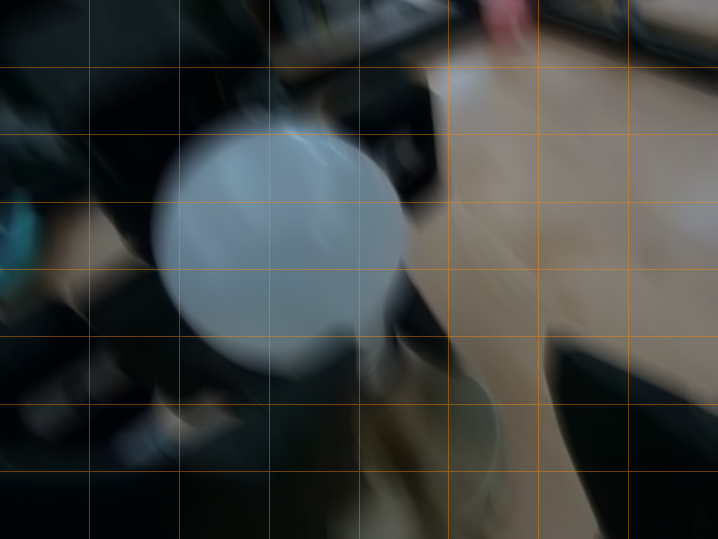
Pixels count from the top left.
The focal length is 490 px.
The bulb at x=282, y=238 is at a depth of 10.8 centimeters.
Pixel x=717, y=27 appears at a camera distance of 39.2 centimeters.
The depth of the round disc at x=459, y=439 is 20.0 centimeters.
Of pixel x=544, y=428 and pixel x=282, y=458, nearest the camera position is pixel x=282, y=458.
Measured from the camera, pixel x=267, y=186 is 10.9 centimeters away.
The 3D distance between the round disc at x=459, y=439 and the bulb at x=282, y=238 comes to 13.4 centimeters.
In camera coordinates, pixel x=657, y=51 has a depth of 37.9 centimeters.
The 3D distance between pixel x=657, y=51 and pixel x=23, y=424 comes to 47.2 centimeters.
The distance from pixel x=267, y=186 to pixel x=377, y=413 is 9.8 centimeters.
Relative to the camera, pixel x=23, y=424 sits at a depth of 15.7 centimeters.
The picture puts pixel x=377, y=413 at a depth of 17.3 centimeters.
